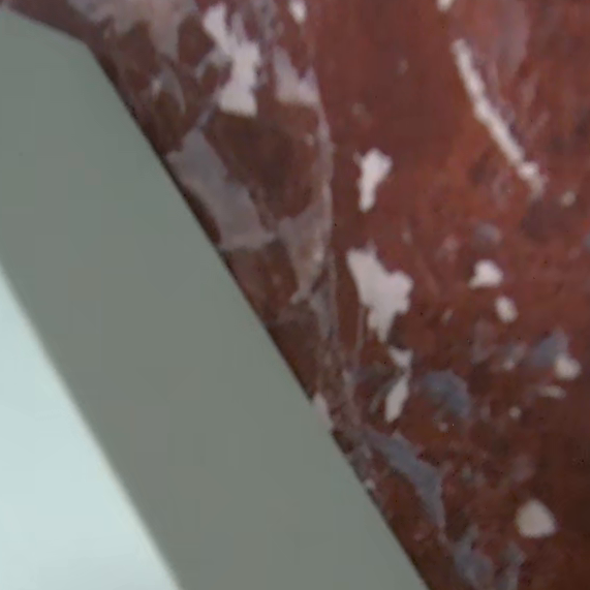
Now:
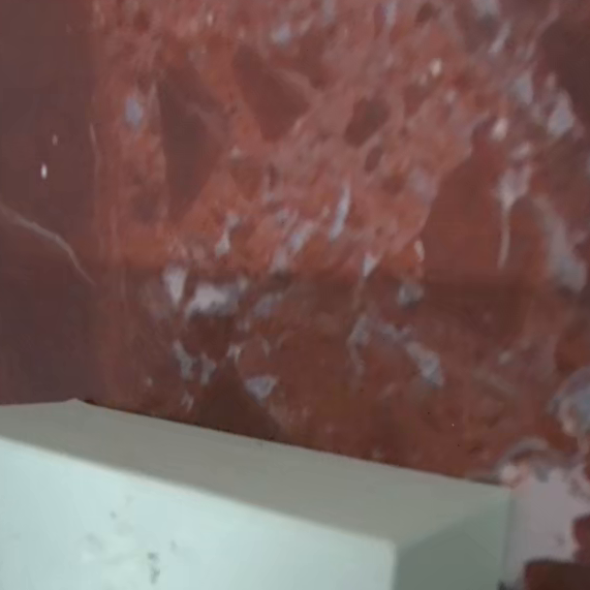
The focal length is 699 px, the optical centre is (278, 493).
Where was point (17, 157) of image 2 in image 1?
out of view
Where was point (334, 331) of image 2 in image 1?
out of view
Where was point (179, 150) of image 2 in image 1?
out of view
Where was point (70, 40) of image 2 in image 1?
out of view
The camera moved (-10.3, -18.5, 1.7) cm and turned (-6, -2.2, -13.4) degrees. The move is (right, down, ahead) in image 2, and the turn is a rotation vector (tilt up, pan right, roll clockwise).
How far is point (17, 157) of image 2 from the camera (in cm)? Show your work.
In image 1: out of view, so can't triangulate
Depth by eye ~ 14.7 cm
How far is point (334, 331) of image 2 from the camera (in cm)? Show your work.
In image 1: out of view, so can't triangulate
Depth by eye ~ 10.9 cm
